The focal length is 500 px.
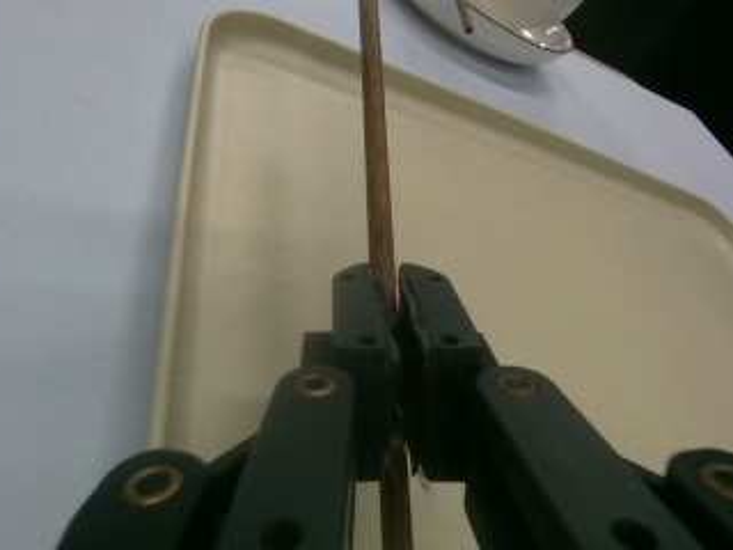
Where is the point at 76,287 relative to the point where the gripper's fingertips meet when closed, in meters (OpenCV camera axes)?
(-0.075, -0.004, 0.005)

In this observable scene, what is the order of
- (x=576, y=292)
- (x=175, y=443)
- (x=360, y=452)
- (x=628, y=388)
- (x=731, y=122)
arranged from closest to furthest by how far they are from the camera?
1. (x=360, y=452)
2. (x=175, y=443)
3. (x=628, y=388)
4. (x=576, y=292)
5. (x=731, y=122)

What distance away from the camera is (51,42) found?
166 millimetres

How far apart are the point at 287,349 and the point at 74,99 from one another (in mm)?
107

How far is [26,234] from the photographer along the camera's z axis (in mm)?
120

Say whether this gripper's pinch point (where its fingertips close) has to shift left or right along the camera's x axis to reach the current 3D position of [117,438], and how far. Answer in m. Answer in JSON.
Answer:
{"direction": "left", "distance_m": 0.057}

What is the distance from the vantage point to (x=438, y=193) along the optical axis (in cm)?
22.2

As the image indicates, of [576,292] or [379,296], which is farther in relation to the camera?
[576,292]

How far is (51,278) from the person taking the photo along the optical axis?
0.12 metres

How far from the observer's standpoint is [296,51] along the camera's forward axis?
23.0cm

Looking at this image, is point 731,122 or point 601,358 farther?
point 731,122

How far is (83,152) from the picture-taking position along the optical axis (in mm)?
143

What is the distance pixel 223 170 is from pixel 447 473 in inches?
4.88

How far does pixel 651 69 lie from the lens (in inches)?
50.58

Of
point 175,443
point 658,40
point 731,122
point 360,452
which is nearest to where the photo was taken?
point 360,452

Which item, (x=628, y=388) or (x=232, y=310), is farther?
(x=628, y=388)

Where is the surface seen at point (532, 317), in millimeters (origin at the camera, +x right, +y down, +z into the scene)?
(66, 17, 202)

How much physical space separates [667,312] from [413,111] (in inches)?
6.57

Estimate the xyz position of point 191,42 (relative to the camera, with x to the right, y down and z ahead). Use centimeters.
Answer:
(-7.4, -9.8, 20.4)

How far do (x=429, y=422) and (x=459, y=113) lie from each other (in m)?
0.23

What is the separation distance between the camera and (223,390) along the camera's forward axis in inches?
4.76

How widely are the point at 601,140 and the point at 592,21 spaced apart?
4.210ft

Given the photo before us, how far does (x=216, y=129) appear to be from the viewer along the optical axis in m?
0.17

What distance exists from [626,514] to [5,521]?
0.10 m

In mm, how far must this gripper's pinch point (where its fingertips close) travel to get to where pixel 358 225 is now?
73

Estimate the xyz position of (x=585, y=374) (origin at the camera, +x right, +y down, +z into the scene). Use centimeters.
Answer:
(8.5, 3.9, 19.7)

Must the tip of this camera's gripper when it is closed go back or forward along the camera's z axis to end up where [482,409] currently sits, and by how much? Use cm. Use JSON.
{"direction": "back", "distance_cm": 4.4}
